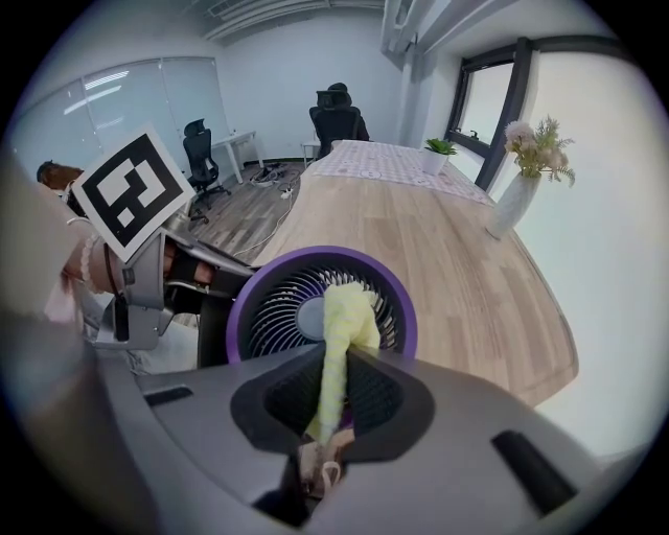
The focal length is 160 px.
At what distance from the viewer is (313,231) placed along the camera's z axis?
1.031 ft

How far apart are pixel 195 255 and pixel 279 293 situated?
0.081 metres

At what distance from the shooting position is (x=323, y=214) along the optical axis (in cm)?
35.1

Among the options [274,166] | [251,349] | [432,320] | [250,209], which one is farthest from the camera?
[274,166]

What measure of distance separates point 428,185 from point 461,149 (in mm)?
1454

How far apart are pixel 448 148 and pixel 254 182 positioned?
2638 mm

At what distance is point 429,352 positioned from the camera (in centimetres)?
17.3

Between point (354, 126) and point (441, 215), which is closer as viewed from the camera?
point (441, 215)

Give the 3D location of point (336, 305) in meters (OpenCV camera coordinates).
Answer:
(-0.002, 0.026, 0.108)

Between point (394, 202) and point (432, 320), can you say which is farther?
point (394, 202)

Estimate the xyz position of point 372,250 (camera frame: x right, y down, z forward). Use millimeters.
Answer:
(62, -32, 281)

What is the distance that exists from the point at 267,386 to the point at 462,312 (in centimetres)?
27.0

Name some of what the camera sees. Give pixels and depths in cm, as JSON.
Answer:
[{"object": "yellow cloth", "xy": [345, 320], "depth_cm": 10.3}, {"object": "round purple plastic fan", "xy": [248, 299], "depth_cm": 12.8}]

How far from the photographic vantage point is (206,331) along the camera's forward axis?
0.354 feet

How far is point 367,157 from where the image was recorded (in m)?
0.669

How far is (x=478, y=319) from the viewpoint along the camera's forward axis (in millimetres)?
196

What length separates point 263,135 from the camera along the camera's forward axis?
2.355 m

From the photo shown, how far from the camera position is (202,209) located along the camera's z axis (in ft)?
6.130
